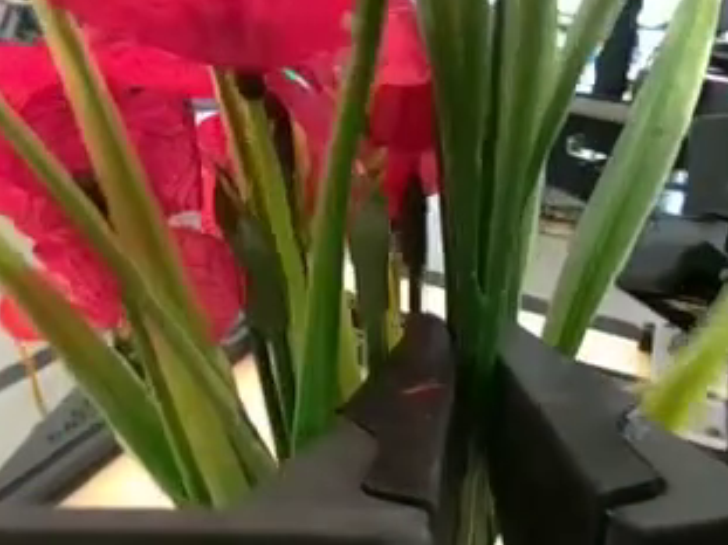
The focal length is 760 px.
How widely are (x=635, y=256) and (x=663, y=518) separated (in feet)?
0.821

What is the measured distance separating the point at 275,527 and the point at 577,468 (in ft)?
0.126

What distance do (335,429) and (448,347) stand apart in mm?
26

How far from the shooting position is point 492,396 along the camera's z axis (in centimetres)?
9.6

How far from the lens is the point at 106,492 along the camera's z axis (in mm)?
401

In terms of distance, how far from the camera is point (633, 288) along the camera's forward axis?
29.3cm

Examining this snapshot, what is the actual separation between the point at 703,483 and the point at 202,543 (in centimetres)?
4.4

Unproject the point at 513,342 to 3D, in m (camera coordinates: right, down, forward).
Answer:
(0.019, 0.009, 0.095)

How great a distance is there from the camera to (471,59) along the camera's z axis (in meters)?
0.088

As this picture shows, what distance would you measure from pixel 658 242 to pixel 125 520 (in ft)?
0.909

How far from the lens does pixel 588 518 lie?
6.5 centimetres

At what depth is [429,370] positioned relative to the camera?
87 millimetres

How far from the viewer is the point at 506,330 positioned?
3.87 inches

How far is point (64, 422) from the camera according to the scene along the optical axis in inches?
17.37

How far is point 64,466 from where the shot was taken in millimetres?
404

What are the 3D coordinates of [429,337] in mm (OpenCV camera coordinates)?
(8, 8, 98)

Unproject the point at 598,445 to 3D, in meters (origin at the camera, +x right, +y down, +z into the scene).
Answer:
(0.021, 0.016, 0.069)
